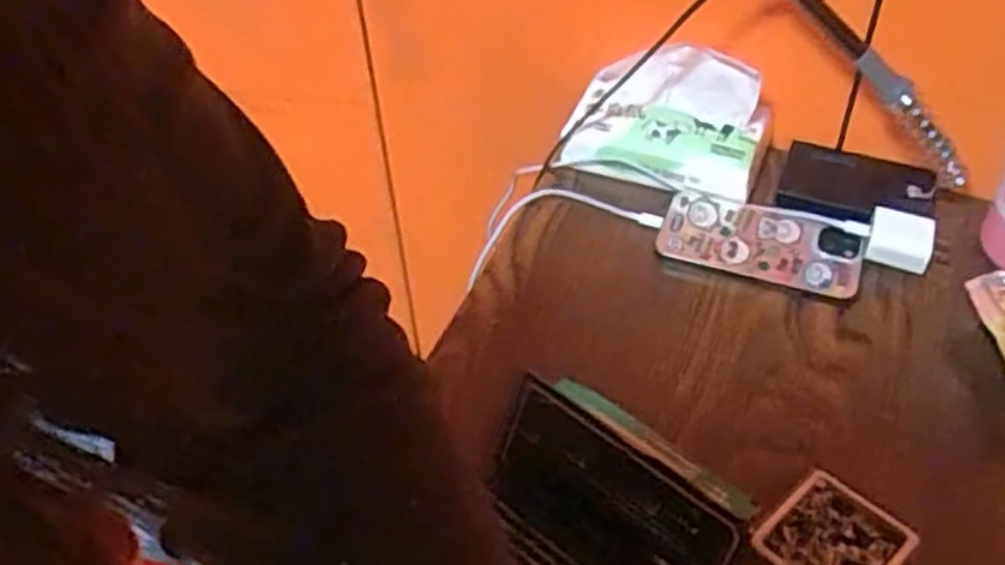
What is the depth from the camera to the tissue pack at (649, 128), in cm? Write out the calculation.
Opposite edges: (575, 103), (764, 145)
True size across the view ~ 14.4 cm
Apparent size = sqrt((764 - 575)**2 + (145 - 103)**2) = 194 px
Focal length ~ 920 px
Depth = focal length * true size / apparent size = 920 * 14.4 / 194 = 68.3 cm
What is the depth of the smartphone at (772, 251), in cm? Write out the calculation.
Opposite edges: (663, 218), (862, 266)
True size across the view ~ 14.3 cm
Apparent size = sqrt((862 - 663)**2 + (266 - 218)**2) = 205 px
Depth = focal length * true size / apparent size = 920 * 14.3 / 205 = 64.2 cm
